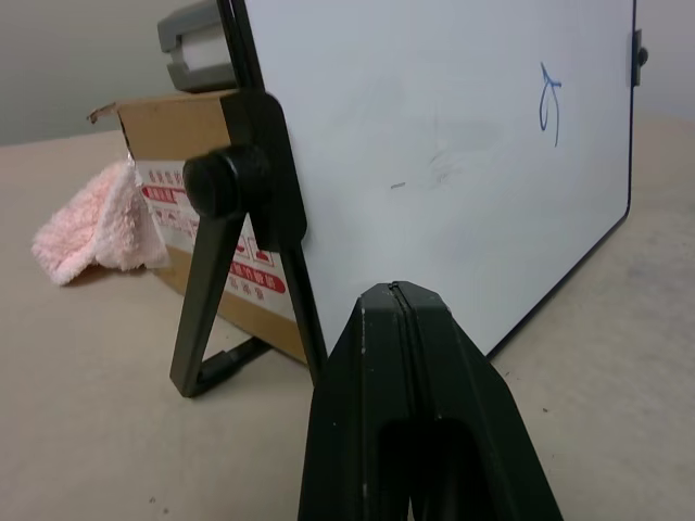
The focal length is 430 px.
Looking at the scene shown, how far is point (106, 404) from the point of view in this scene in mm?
192

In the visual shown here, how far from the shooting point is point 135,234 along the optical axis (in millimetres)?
290

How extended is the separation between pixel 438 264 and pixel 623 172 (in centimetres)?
21.4

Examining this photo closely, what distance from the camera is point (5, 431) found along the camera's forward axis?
0.602ft

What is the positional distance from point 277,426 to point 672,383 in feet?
0.54

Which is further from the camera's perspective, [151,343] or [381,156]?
[151,343]

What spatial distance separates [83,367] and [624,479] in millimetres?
239

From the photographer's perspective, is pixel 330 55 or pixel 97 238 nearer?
pixel 330 55

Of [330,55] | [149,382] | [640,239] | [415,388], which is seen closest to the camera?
[415,388]

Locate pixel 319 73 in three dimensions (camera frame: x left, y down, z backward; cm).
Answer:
(0.7, -5.0, -11.3)

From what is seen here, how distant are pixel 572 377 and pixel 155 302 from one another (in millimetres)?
231

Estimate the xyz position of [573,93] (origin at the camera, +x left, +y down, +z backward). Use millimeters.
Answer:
(-115, -86, -216)

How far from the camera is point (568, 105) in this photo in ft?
0.70

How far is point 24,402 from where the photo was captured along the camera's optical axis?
19.7cm

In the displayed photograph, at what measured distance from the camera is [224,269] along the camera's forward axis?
0.12 m

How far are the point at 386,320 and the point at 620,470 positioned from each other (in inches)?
4.93

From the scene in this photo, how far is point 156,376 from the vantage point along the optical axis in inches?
8.09

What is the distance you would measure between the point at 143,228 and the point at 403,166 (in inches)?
8.54

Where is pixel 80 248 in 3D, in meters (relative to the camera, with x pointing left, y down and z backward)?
(0.189, -0.010, -0.301)

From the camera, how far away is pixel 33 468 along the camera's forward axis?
16.6 centimetres

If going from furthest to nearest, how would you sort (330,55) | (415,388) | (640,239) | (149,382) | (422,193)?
(640,239), (149,382), (422,193), (330,55), (415,388)

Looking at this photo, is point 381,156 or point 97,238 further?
point 97,238

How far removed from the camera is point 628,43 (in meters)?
0.27
